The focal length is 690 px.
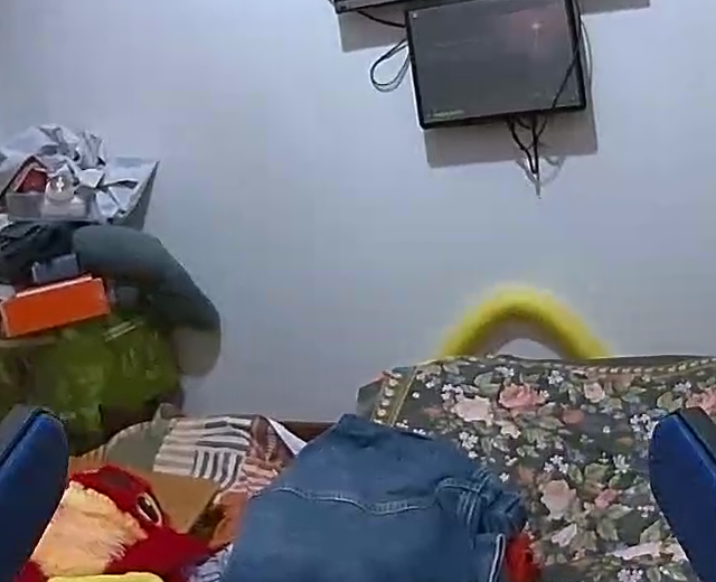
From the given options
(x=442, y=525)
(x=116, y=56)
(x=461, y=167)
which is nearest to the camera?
(x=442, y=525)

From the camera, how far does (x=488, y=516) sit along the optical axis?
0.52m

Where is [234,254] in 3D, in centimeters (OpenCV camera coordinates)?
(-34.4, -9.9, 189.8)

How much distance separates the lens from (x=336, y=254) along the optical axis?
1795mm

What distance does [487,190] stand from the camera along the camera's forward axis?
5.311 ft

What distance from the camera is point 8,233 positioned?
169.7cm

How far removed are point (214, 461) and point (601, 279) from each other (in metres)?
0.98

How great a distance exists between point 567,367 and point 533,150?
2.388ft

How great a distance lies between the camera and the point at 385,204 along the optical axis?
5.620 ft

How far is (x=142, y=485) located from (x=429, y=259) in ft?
3.37

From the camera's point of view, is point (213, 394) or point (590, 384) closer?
point (590, 384)

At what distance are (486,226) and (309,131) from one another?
50.9 centimetres

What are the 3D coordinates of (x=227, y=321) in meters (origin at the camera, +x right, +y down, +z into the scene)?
(-0.375, 0.091, 1.966)

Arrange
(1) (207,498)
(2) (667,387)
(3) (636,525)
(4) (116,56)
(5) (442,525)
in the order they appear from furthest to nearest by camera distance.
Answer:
(4) (116,56) > (1) (207,498) > (2) (667,387) > (3) (636,525) > (5) (442,525)

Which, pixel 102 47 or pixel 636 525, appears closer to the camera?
pixel 636 525

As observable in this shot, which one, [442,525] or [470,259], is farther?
[470,259]

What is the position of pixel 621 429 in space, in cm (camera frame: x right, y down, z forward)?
(34.0, 18.4, 83.8)

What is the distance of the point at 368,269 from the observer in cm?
177.6

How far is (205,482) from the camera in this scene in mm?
1096

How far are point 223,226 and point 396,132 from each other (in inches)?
22.24

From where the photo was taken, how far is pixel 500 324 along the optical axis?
1673 millimetres

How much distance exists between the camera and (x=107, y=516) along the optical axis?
773 mm

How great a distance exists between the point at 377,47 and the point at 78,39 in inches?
38.12
